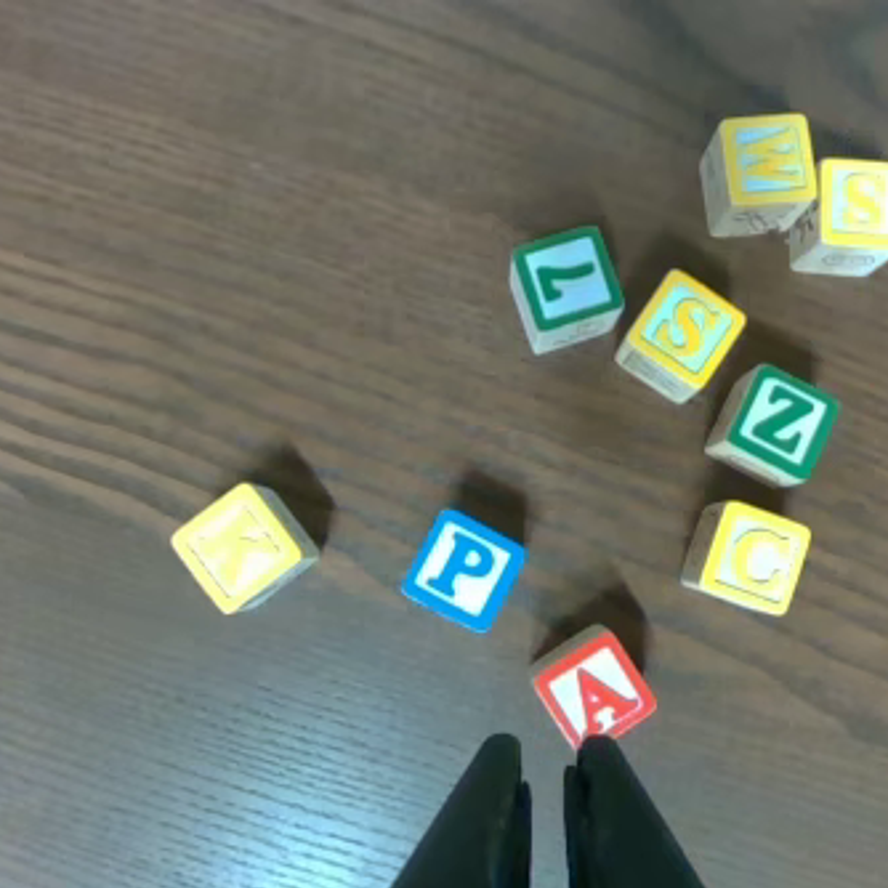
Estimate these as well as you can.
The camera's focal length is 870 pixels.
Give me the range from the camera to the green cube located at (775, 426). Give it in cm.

28.0 cm

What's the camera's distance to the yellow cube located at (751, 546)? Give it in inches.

10.9 in

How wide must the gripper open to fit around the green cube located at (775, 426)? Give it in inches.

1.3 in

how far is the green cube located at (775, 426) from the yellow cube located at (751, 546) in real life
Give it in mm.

40 mm

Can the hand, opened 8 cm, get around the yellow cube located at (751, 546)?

Yes

